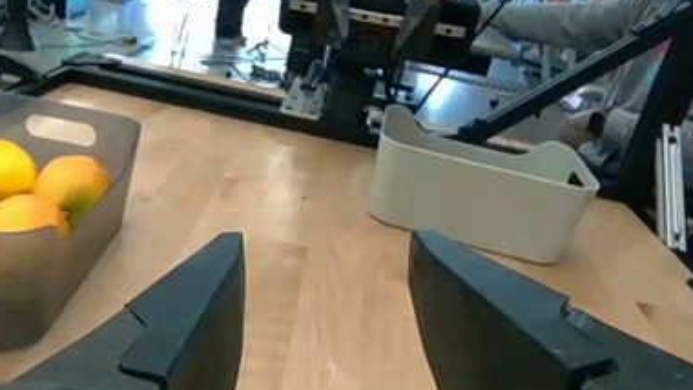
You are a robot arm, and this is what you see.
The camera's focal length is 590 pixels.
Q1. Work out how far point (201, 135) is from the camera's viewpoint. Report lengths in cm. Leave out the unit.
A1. 65.2

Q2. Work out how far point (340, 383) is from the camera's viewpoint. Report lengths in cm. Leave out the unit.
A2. 34.5

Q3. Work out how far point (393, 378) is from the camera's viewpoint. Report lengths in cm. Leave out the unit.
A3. 36.0

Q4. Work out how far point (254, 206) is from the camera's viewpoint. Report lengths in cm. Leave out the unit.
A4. 52.4

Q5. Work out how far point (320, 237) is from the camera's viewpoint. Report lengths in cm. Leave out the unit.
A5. 49.9

